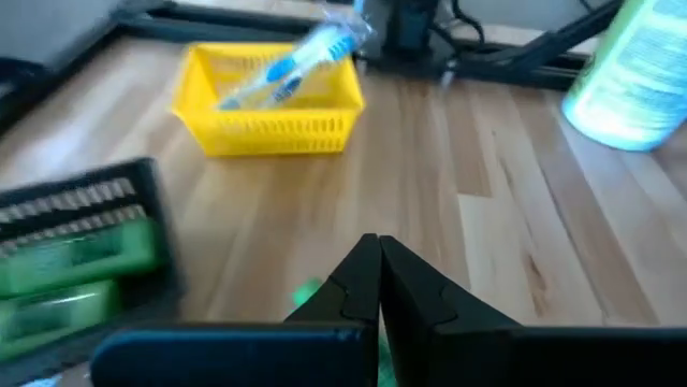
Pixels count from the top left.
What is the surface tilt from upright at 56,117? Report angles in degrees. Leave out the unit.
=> 90
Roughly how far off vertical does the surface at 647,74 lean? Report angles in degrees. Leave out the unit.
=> 1
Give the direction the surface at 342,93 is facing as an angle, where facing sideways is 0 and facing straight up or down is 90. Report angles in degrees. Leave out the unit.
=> 16
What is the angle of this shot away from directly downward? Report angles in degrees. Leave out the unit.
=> 42
